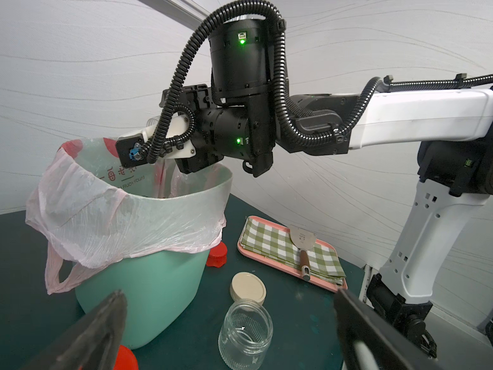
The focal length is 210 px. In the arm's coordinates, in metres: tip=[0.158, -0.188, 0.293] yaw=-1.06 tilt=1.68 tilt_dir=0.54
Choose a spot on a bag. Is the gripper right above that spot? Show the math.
Bag: pixel (107, 213)
Spot straight below the gripper: below the image
Gap right in the image ≈ -0.120 m
Gap up in the image ≈ 0.128 m
Image right, in the arm's axes = (cos(yaw), sin(yaw)) = (cos(-1.06), sin(-1.06)) = (0.489, -0.872)
Image up, in the arm's axes = (-sin(yaw), cos(yaw)) = (0.872, 0.489)
Move = gap right * image right + gap up * image up = -0.120 * (0.489, -0.872) + 0.128 * (0.872, 0.489) = (0.053, 0.167) m
Goal = tip + move = (0.158, -0.188) + (0.053, 0.167) = (0.211, -0.021) m
Distance to move = sqrt(0.053^2 + 0.167^2) = 0.175 m
Lined up (within 0.02 m)? 0.175 >= 0.02, so no
